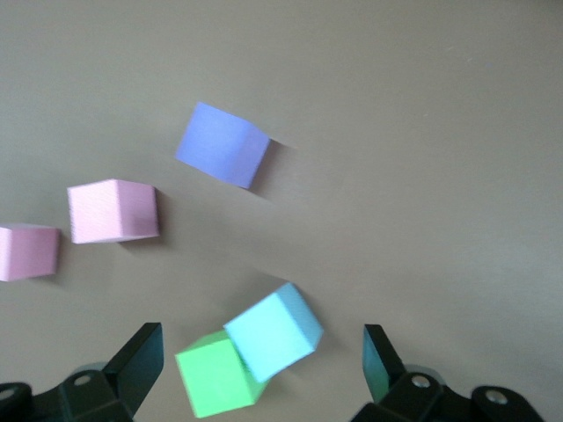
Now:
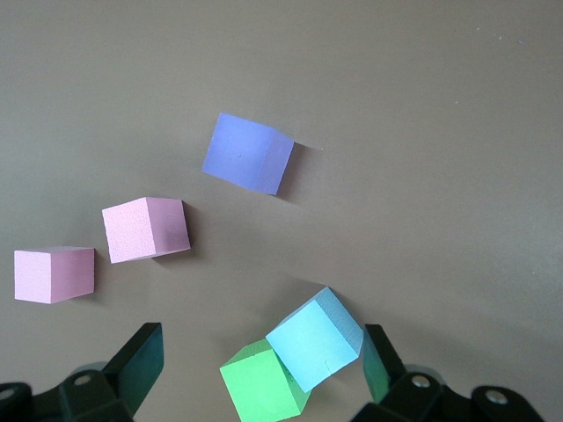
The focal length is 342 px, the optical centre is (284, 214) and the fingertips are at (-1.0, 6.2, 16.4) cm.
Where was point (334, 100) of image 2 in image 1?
[312, 101]
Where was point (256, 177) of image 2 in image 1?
[229, 169]
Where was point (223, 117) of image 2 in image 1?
[201, 107]
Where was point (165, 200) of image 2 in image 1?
[136, 185]
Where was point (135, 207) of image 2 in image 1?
[104, 189]
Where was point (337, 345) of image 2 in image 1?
[294, 338]
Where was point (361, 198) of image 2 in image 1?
[329, 198]
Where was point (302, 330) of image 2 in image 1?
[261, 322]
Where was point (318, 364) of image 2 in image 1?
[275, 356]
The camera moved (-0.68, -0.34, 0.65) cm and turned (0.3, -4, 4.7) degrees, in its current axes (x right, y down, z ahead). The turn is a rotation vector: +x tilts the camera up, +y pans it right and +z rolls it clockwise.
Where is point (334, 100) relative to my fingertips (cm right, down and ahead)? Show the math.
Same point in image 1: (312, 101)
Lens distortion: small
Corrected for the turn = (312, 101) rotated by (-0.3, 4, -4.7) degrees = (327, 99)
Disparity in x = 327 - 334 = -7 px, too small to triangulate
Depth by eye ≈ 34.8 cm
Right of the camera ≈ 5.2 cm
Down from the camera ≈ -11.7 cm
Offset = (right, down, depth) - fingertips = (5.2, -11.7, 34.8) - (-1.0, 6.2, 16.4) = (6.2, -17.9, 18.4) cm
Would closing now pinch that exact spot? no
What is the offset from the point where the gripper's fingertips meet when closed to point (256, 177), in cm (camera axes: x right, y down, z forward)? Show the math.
Same point in image 1: (229, 169)
Lens distortion: small
Corrected for the turn = (229, 169) rotated by (-0.3, 4, -4.7) degrees = (250, 175)
Disparity in x = 250 - 256 = -6 px, too small to triangulate
Depth by eye ≈ 31.2 cm
Right of the camera = (x - centre x) · depth / focal length = (256 - 284) · 31.2 / 342 = -2.6 cm
Down from the camera = (y - centre y) · depth / focal length = (177 - 214) · 31.2 / 342 = -3.4 cm
Offset = (right, down, depth) - fingertips = (-2.6, -3.4, 31.2) - (-1.0, 6.2, 16.4) = (-1.6, -9.6, 14.8) cm
Would closing now pinch that exact spot? no
